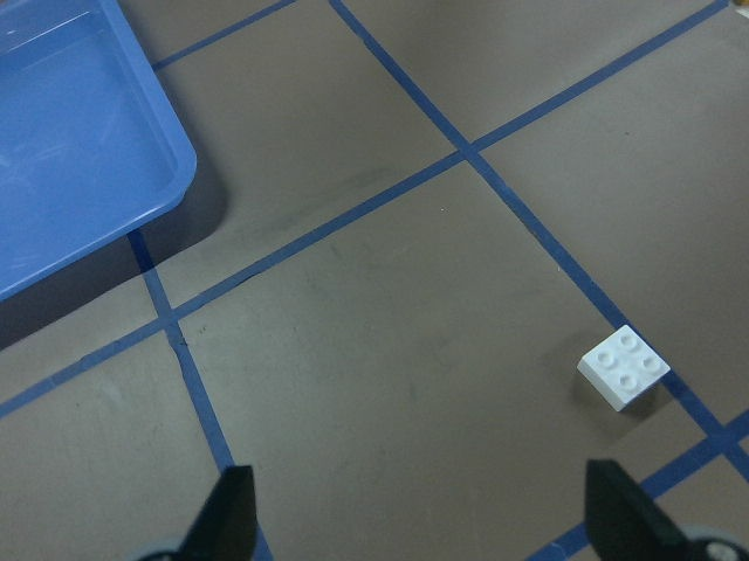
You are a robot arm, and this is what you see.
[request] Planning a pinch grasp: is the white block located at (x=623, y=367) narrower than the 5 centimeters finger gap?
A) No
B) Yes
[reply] B
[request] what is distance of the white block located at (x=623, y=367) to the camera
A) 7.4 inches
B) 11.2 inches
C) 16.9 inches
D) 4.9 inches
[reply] B
